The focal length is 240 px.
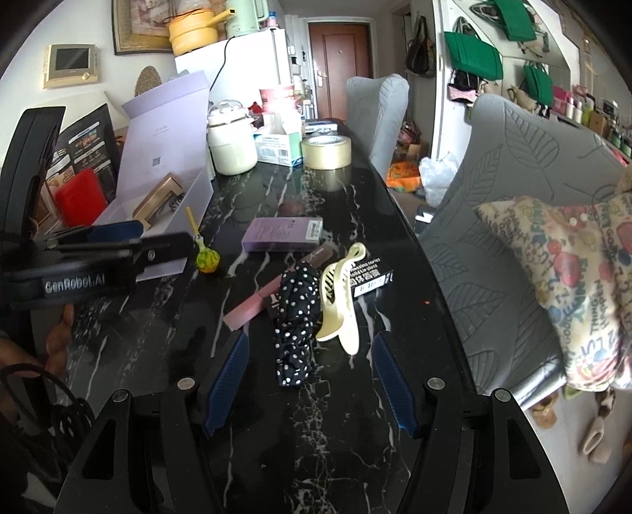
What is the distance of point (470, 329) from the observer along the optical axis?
12.01 inches

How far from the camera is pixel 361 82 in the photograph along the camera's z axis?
65.3 centimetres

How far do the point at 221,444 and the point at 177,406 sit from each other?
0.111 metres

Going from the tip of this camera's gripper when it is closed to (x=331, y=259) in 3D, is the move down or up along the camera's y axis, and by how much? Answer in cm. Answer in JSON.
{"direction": "up", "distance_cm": 4.7}

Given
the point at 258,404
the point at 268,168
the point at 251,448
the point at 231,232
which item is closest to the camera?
the point at 251,448

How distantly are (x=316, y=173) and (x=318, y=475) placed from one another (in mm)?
452

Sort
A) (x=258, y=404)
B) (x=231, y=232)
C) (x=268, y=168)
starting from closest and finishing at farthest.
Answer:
1. (x=258, y=404)
2. (x=231, y=232)
3. (x=268, y=168)

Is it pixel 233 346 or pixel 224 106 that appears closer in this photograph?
pixel 233 346

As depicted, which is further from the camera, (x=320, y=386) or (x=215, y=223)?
(x=215, y=223)

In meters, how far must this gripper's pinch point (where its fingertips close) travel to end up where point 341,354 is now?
0.065

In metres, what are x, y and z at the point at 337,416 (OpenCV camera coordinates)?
(0.018, 0.102, 0.147)

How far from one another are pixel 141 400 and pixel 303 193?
36.4 cm

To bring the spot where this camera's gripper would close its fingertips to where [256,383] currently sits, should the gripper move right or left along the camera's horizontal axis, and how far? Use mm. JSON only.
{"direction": "left", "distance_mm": 43}

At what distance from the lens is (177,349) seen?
7.61 inches

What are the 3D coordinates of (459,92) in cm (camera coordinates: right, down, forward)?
(104.0, -124.0, 111.4)

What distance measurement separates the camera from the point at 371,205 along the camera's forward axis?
1.110 ft

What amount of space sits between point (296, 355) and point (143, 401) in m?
0.111

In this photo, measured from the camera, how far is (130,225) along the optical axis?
0.586ft

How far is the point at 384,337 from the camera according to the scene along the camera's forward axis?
107mm

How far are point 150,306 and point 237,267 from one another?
116 mm

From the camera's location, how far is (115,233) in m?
0.164

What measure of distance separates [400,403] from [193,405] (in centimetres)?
7.3

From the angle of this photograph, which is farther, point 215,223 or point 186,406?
point 215,223

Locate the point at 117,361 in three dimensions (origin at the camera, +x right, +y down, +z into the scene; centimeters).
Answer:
(-20.3, 9.6, 18.0)

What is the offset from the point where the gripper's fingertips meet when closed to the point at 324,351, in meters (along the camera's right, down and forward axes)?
(0.009, 0.028, 0.056)

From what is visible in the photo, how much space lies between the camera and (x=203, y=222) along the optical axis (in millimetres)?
350

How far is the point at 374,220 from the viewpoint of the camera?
30.9cm
